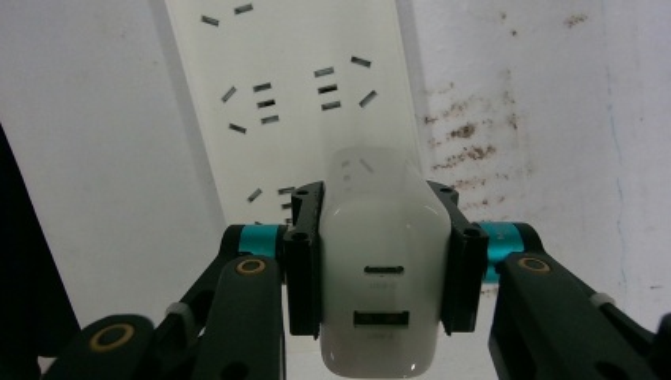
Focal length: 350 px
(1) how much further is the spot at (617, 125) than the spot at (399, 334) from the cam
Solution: 60 mm.
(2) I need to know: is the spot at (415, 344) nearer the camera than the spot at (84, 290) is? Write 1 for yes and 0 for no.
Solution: 1
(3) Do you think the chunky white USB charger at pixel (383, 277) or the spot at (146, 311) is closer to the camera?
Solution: The chunky white USB charger at pixel (383, 277).
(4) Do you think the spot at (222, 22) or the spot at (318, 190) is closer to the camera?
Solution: The spot at (318, 190).
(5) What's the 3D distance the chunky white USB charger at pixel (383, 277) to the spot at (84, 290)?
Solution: 210 mm.
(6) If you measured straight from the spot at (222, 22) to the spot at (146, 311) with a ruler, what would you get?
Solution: 167 mm.
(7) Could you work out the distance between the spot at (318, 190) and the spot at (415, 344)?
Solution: 48 mm.
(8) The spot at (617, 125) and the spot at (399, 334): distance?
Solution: 135 mm.
